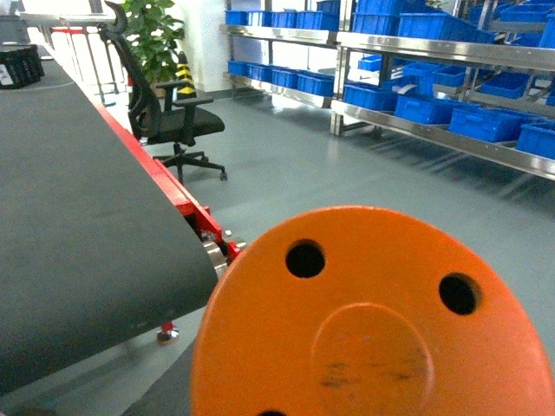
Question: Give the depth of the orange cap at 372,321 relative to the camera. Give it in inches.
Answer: About 2.7 in.

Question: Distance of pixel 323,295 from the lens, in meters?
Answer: About 0.072 m from the camera.

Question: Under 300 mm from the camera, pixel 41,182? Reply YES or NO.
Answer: NO

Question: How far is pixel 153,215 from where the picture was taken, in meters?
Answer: 0.552 m, roughly.

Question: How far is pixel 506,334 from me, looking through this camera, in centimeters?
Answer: Approximately 6.8 cm.

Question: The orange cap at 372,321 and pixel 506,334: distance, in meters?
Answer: It's about 0.026 m.

